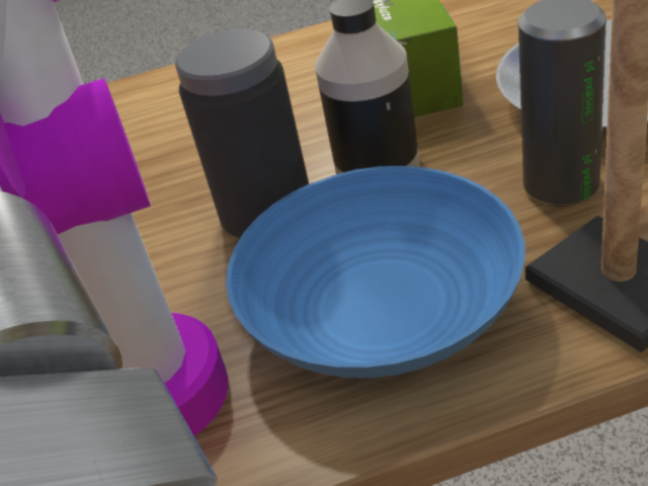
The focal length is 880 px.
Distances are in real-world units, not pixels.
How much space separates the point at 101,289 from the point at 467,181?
248 mm

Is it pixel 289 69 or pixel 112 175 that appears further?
pixel 289 69

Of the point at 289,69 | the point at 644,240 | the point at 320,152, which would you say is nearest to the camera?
the point at 644,240

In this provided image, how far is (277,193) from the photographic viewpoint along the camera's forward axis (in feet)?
1.98

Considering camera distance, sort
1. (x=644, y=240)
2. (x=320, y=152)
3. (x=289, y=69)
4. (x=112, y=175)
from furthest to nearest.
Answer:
(x=289, y=69), (x=320, y=152), (x=644, y=240), (x=112, y=175)

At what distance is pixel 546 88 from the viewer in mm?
545

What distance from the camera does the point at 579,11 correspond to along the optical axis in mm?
534

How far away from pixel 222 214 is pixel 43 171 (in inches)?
9.41

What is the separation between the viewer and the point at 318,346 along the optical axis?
53.4 centimetres

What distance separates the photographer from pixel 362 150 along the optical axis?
628mm

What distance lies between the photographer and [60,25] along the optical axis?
1.362ft

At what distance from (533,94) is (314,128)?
228 mm

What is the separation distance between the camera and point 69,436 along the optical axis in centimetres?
25.7

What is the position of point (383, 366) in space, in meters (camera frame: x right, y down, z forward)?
(0.031, 0.065, 0.463)

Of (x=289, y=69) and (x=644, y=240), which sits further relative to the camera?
(x=289, y=69)

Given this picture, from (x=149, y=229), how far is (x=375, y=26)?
22.5 cm

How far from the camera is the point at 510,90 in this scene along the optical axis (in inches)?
27.23

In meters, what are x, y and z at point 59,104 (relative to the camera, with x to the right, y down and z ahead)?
(-0.119, -0.062, 0.401)

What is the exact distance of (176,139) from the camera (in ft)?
2.49

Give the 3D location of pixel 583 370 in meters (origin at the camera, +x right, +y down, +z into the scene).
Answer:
(0.147, 0.072, 0.493)

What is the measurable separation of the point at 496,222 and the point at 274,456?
0.652ft

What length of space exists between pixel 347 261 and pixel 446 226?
2.74 inches
